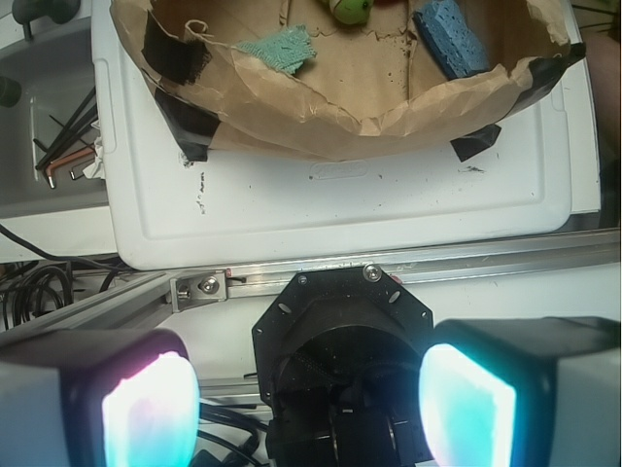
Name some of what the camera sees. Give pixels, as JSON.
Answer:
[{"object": "plush", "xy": [350, 9]}, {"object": "metal rail", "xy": [408, 264]}, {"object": "white counter", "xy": [339, 209]}, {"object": "sponge", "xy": [450, 36]}, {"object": "paper bag", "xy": [321, 122]}]

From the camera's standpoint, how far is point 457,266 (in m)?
0.266
